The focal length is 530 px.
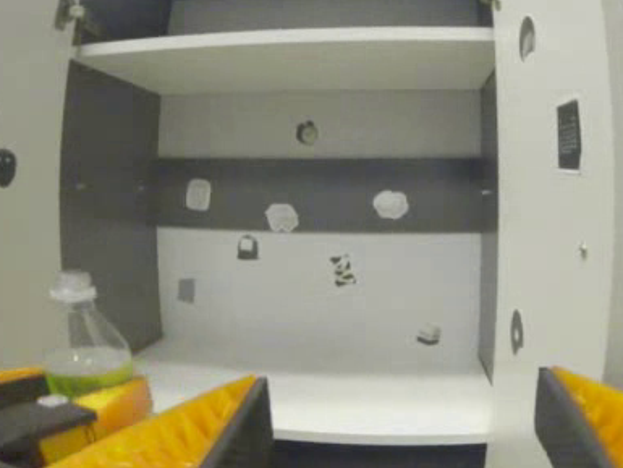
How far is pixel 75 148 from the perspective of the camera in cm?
60.4

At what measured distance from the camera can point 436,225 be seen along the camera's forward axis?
2.666 ft

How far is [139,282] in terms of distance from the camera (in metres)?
0.816

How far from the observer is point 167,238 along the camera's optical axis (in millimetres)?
881

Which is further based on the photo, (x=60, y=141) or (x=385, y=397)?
(x=385, y=397)

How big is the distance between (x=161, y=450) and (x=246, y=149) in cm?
76.7

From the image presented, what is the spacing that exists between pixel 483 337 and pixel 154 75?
66.8 cm

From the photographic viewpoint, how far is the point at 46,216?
547 millimetres

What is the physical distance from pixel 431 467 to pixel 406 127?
0.683 m

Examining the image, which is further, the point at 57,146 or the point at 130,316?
the point at 130,316

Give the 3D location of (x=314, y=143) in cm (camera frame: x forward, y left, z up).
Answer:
(82.9, -0.4, 16.5)

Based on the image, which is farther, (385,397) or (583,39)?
(385,397)

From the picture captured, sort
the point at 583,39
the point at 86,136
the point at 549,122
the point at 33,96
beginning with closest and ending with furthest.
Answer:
the point at 583,39, the point at 549,122, the point at 33,96, the point at 86,136

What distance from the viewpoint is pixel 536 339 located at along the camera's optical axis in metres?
0.355

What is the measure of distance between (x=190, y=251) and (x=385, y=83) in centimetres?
45.5

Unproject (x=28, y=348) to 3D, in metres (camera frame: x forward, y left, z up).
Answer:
(0.507, 0.317, -0.152)

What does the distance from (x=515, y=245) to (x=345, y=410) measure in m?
0.365

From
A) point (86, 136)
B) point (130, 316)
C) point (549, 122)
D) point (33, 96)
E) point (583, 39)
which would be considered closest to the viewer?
point (583, 39)

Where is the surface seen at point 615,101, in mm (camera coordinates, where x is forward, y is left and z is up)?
(208, -144, 69)

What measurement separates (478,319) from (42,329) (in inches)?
25.47

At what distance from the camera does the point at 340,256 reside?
848 mm

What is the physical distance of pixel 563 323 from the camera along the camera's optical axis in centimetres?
29.3

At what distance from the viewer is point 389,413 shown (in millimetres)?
644
